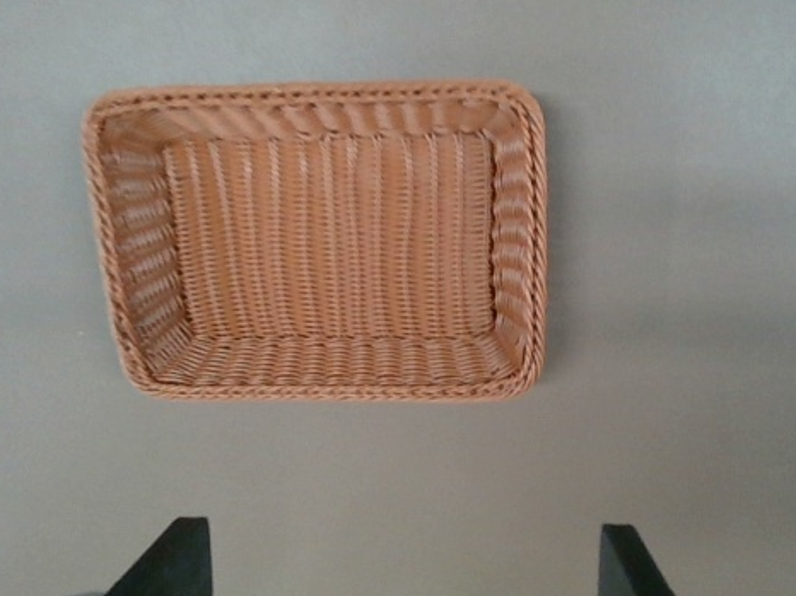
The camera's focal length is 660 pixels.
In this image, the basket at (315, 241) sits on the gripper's left.
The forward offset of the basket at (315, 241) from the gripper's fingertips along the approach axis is 16.1 inches.
